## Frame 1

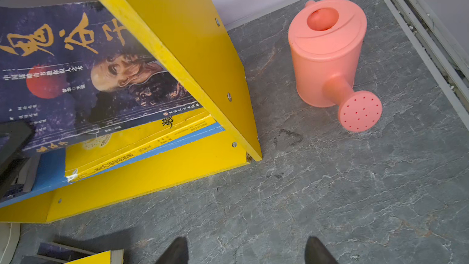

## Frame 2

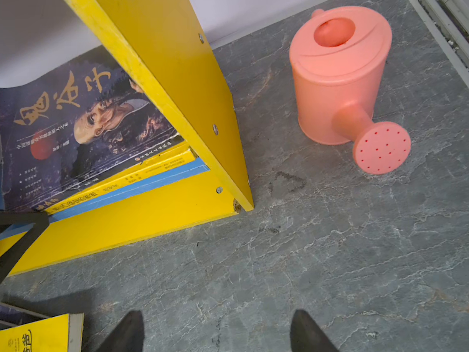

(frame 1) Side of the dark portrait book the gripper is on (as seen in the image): right
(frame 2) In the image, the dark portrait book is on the left.
